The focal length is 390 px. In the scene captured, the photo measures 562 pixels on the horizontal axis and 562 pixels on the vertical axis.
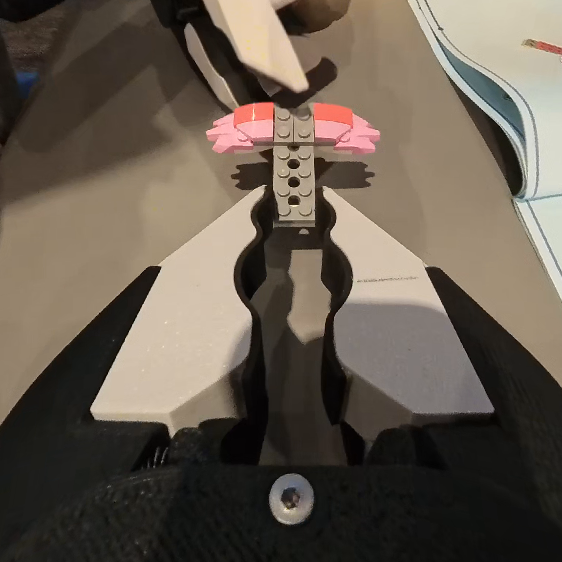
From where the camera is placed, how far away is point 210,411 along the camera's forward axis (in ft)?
0.236

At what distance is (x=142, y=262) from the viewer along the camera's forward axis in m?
0.185

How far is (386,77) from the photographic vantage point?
0.213 metres

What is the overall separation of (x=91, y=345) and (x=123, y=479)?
3.0 centimetres

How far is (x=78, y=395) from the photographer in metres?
0.072

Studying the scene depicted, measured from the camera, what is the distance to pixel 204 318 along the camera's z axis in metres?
0.084

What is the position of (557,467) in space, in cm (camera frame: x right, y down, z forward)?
(4.0, 2.6, 6.0)

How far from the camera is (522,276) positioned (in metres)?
0.173

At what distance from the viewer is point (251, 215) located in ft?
0.375

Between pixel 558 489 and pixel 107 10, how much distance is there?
12.68 inches

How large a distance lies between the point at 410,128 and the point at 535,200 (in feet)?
0.235

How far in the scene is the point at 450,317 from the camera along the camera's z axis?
0.269ft

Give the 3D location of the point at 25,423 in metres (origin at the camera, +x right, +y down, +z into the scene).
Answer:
(-0.041, 0.022, 0.068)

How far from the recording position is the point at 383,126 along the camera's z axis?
202 mm

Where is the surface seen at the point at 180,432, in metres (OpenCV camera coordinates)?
(-0.016, 0.023, 0.067)
